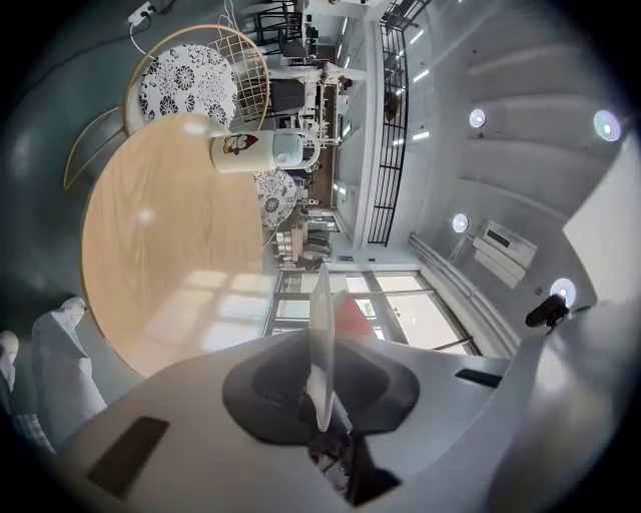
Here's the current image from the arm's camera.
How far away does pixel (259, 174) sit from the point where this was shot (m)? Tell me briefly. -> 0.70 meters from the camera.
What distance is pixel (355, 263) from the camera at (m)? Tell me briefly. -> Estimated at 4.16 meters.
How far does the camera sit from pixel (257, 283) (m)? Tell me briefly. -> It's roughly 0.57 meters from the lens.
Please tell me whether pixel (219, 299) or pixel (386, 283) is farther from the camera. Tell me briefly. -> It's pixel (386, 283).
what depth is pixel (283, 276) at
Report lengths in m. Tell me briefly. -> Pixel (283, 276) sits about 3.98 meters away.
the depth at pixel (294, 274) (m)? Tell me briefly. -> Roughly 4.04 meters.
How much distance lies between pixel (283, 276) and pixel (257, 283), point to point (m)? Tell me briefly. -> That's roughly 3.50 meters.
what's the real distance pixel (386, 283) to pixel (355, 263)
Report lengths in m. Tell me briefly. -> Approximately 1.03 meters.
